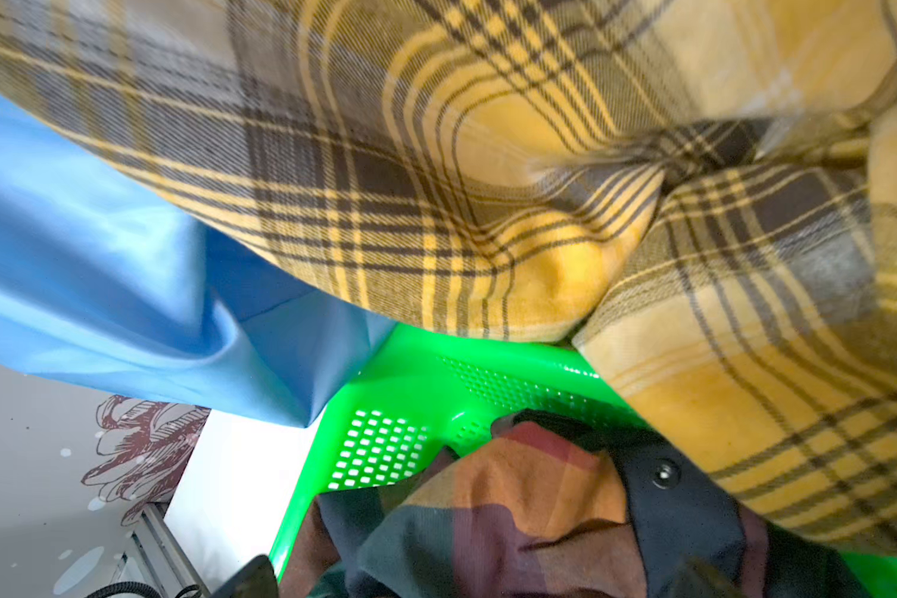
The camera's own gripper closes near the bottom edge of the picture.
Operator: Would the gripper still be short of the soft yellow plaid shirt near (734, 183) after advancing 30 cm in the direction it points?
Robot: No.
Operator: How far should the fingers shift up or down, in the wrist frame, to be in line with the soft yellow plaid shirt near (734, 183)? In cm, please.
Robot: up 7.0
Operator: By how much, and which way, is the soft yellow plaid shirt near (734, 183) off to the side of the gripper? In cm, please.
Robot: right 11.0
